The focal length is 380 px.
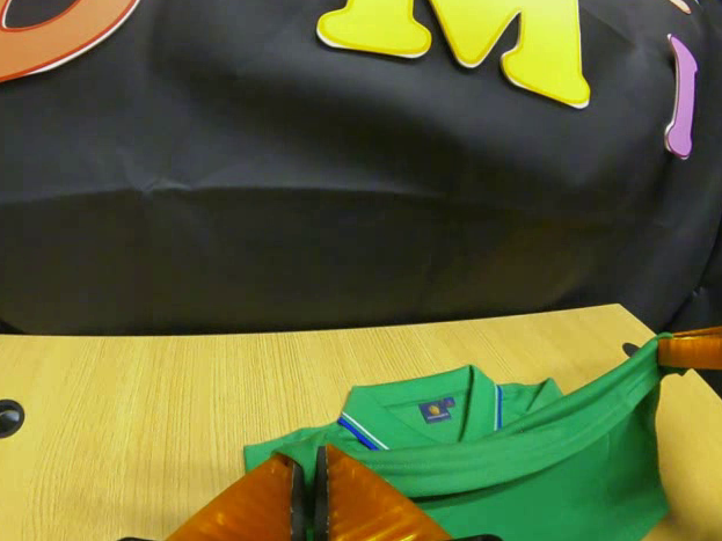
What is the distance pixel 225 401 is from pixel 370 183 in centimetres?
27.5

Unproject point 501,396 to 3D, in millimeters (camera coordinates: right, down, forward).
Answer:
(153, 147, 353)

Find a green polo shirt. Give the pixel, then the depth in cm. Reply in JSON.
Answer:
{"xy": [563, 502], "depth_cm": 22.2}

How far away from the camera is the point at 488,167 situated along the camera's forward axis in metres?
0.381

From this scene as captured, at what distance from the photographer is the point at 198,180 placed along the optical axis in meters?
0.310

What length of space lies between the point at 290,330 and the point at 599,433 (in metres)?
0.359

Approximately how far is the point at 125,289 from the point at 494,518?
16.71 inches

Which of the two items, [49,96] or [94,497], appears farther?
[49,96]

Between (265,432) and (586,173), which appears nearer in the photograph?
(265,432)

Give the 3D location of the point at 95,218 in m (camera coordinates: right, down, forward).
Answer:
(-0.252, -0.064, 0.288)

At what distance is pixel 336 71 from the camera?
0.298 m

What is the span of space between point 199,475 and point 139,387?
126 mm

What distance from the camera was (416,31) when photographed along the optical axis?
0.295 m

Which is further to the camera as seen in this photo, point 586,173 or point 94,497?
point 586,173

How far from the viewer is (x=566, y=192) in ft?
1.410

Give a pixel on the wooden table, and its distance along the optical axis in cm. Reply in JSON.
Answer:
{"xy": [100, 421], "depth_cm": 24.2}

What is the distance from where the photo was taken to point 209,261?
0.350 m

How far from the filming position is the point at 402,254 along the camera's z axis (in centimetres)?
41.4

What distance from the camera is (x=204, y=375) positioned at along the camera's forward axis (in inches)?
12.83
